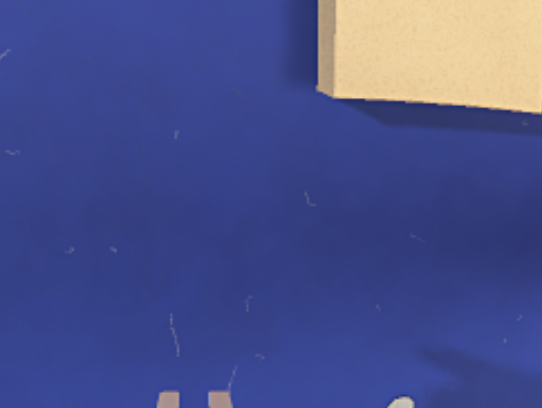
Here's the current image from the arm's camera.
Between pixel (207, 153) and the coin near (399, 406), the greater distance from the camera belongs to the coin near (399, 406).
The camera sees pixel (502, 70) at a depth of 21.8 cm.
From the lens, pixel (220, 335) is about 27.7 cm away.
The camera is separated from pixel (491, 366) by 31.5 cm.
